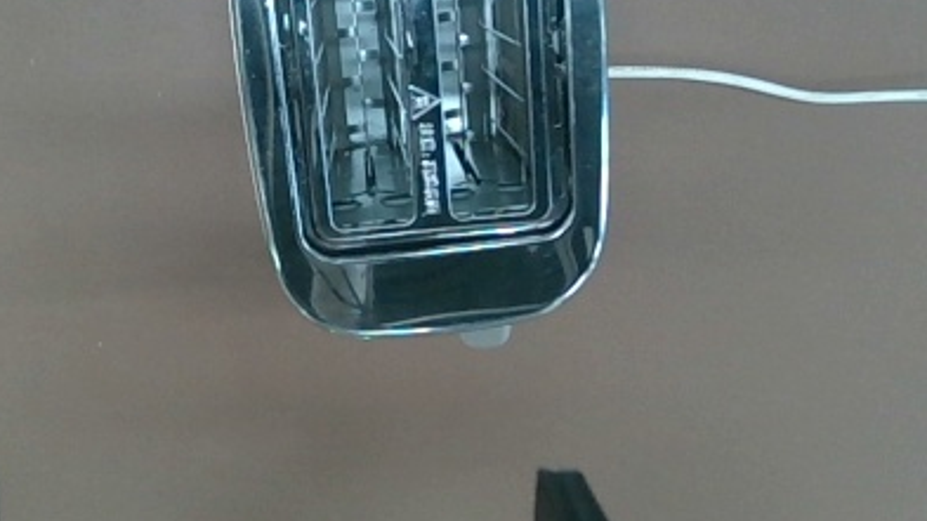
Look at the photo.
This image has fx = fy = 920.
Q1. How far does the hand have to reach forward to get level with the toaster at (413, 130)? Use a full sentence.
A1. The forward offset of the toaster from the gripper's fingertips along the gripper's axis is 23.0 centimetres.

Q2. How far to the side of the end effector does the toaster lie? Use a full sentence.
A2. Taken left-right from the claw, the toaster is located 4.7 centimetres to the right.

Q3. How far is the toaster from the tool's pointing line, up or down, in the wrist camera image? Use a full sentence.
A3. In the end effector frame, the vertical misalignment between the approach axis and the toaster is 4.4 centimetres up.

